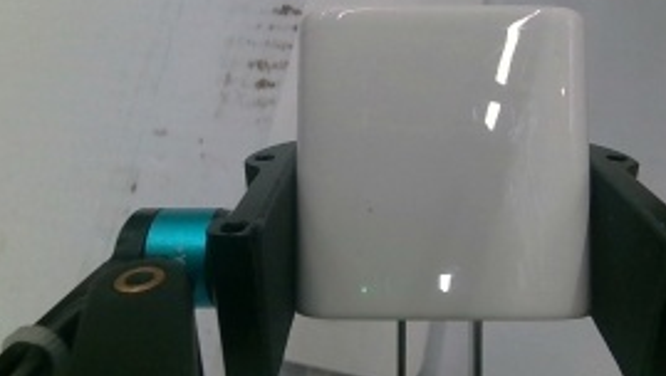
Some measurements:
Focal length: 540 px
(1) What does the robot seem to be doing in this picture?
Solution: holding a glossy white block
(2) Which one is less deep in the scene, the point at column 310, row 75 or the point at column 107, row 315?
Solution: the point at column 107, row 315
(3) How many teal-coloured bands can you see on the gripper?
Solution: One
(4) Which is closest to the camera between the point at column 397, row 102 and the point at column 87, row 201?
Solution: the point at column 397, row 102
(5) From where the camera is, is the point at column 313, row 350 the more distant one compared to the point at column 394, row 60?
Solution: yes
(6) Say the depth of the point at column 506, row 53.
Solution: 82 millimetres
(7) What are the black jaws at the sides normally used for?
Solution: gripping objects
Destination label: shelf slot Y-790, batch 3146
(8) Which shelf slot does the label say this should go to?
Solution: Y-790
